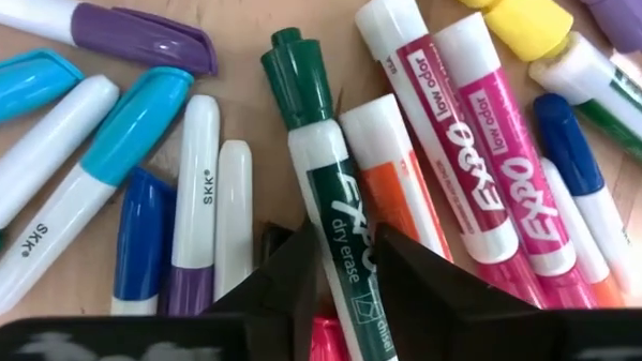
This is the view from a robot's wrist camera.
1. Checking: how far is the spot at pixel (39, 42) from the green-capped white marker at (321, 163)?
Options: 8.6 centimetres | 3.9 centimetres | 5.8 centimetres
8.6 centimetres
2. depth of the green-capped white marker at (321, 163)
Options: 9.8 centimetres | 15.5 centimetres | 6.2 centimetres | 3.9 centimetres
9.8 centimetres
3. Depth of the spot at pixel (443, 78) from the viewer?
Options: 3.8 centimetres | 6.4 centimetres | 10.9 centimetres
10.9 centimetres
